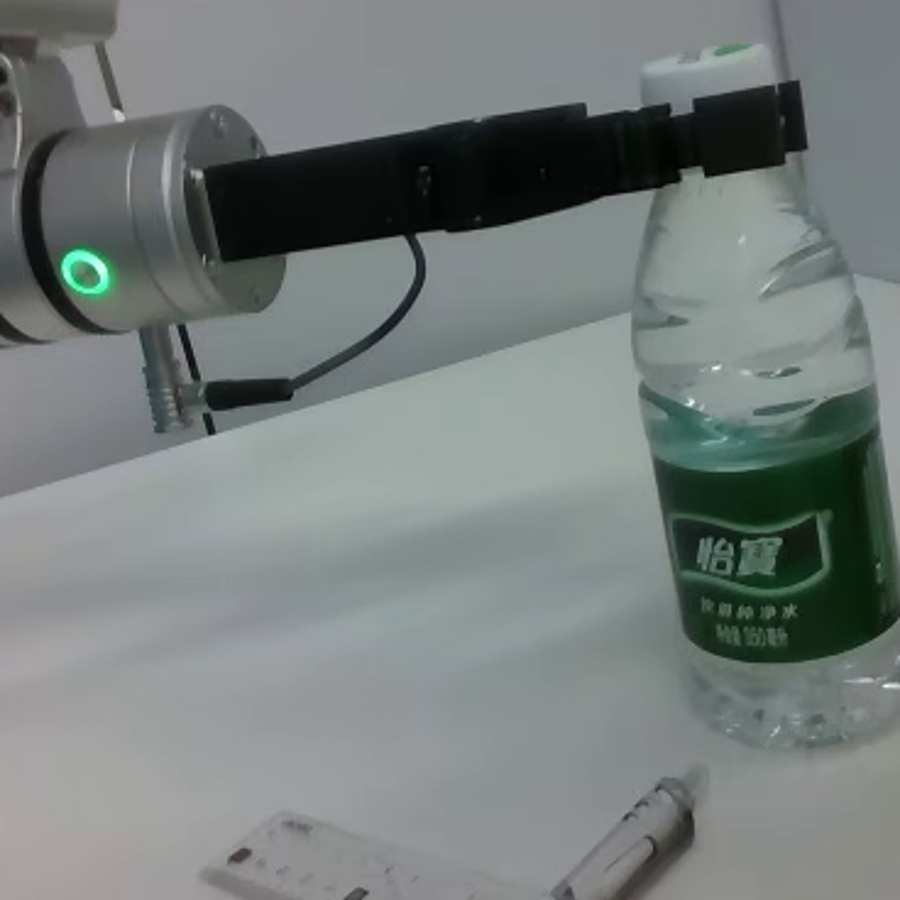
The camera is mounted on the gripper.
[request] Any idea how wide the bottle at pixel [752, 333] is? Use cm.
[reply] ~5.6 cm
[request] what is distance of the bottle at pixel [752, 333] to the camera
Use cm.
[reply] ~35.3 cm
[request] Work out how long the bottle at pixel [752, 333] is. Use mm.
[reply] ~146 mm
